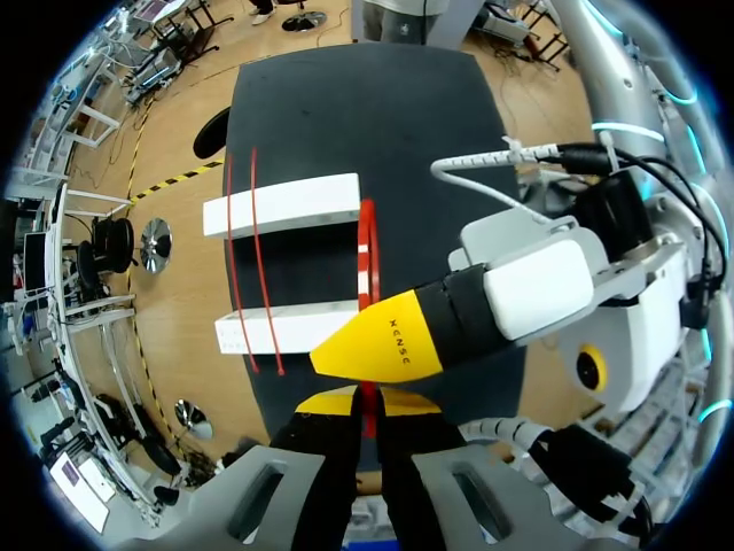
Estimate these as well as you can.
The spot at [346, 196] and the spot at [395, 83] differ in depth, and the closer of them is the spot at [346, 196].
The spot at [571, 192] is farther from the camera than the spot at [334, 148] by 35.6cm.
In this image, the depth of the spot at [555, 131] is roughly 125.2cm.
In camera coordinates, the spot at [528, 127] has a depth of 123.6cm.
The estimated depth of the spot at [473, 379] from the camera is 52.3cm.
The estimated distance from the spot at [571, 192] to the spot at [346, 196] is 113.0cm.
